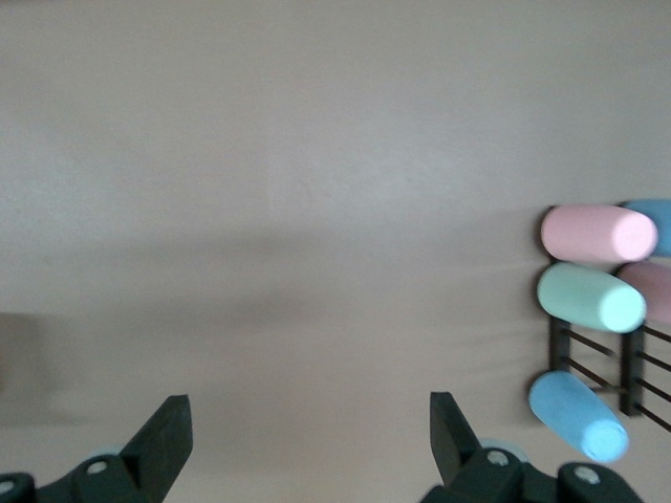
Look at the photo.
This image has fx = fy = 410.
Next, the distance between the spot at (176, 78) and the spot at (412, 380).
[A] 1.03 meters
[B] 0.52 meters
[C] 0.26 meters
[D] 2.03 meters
B
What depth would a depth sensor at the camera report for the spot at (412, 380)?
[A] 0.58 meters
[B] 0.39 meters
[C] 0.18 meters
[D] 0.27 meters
A
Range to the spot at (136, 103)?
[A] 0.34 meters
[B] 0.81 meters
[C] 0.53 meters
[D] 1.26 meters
C
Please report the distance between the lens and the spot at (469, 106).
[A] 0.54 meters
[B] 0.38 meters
A
